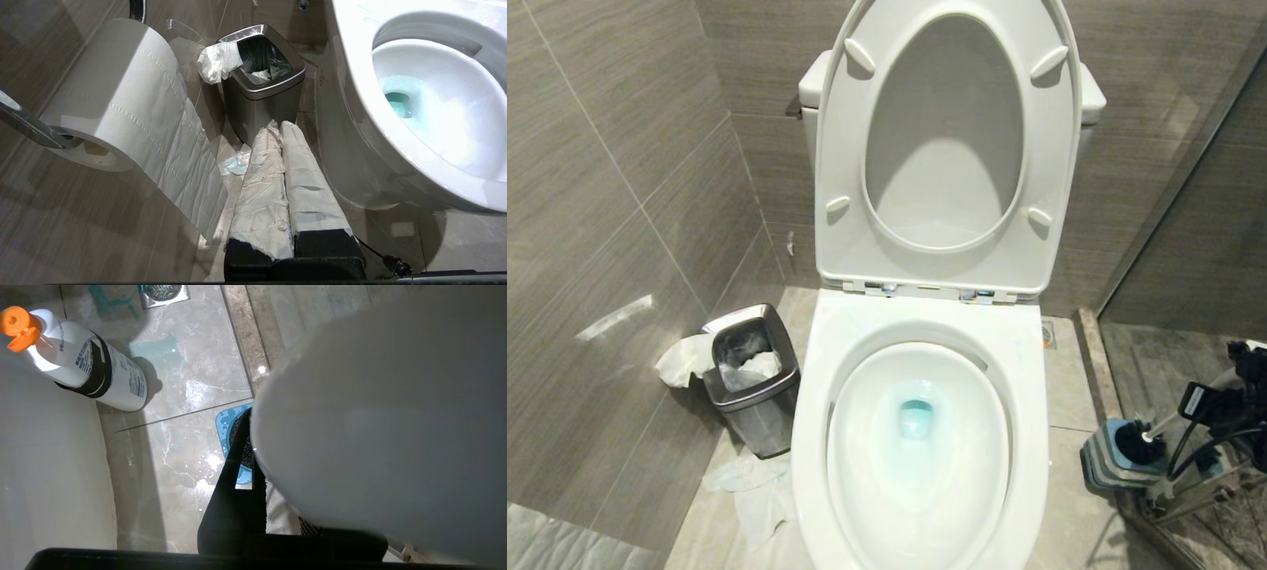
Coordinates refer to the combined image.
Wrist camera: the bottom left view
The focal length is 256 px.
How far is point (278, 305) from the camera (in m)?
0.53
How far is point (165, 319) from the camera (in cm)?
53.3
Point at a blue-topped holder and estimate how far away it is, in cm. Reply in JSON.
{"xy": [223, 424], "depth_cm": 33.3}
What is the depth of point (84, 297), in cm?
53.0
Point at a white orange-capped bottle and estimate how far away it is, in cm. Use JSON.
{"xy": [94, 368], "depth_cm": 33.8}
